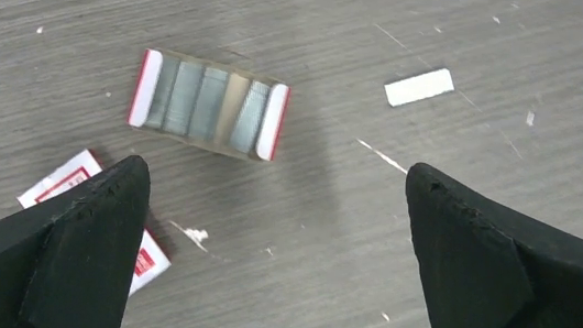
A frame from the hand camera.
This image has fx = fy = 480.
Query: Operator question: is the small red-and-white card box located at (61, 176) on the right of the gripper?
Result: no
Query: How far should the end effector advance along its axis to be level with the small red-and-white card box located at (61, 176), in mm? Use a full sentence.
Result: Measured along the approach axis, the fingertips are short of the small red-and-white card box located at (61, 176) by 36 mm.
